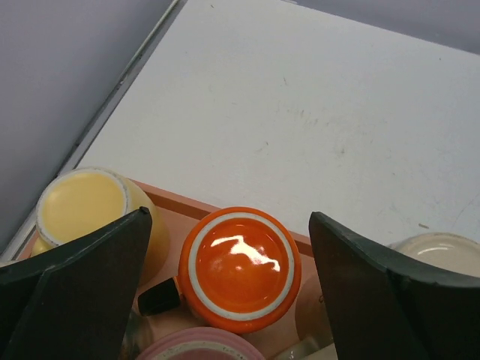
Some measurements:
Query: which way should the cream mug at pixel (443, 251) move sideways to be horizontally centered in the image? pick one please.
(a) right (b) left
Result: (b)
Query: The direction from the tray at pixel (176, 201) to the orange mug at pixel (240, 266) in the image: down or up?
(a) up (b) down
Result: (b)
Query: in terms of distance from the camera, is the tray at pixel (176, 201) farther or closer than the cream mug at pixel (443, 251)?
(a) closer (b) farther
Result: (b)
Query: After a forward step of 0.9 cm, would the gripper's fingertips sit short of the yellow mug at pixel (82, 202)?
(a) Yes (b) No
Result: (a)
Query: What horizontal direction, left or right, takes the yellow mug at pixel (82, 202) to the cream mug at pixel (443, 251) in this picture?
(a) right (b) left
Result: (a)
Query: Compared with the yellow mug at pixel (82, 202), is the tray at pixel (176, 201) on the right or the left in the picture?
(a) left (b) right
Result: (b)
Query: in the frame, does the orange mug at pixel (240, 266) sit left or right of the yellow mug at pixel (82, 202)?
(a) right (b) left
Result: (a)
